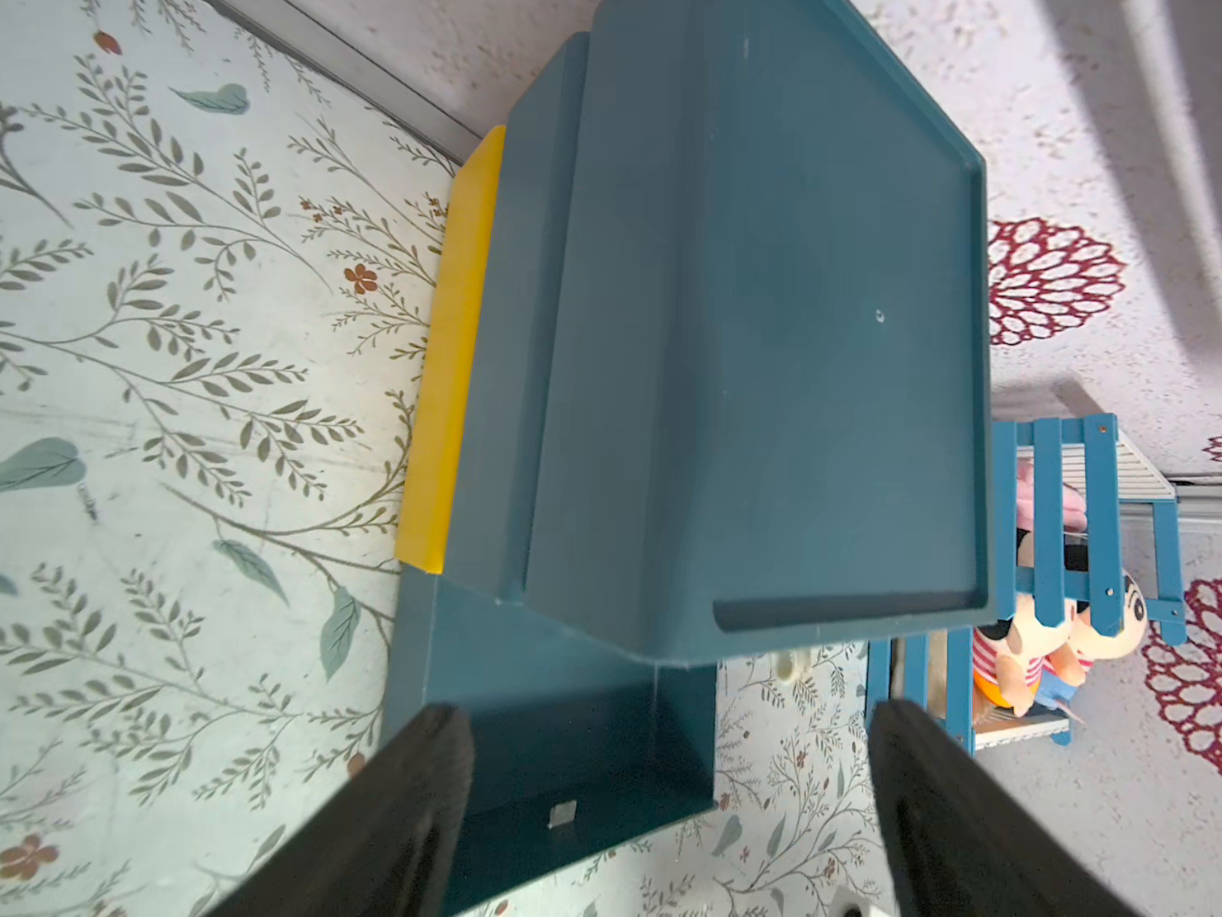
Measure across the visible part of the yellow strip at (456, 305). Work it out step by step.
Real span ≈ 18.9 cm
Endpoints: (417, 567), (481, 143)
Span in the image = sqrt((481 - 417)^2 + (567 - 143)^2) = 429 px
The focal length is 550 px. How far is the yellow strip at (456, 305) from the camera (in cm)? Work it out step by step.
Distance from the camera = focal length * real span / span in the image = 550 * 18.9 / 429 = 24.2 cm
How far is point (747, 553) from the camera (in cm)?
14.7
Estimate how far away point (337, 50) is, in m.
0.30
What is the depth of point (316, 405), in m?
0.27
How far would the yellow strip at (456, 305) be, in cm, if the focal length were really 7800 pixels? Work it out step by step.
Distance from the camera = focal length * real span / span in the image = 7800 * 18.9 / 429 = 343.6 cm
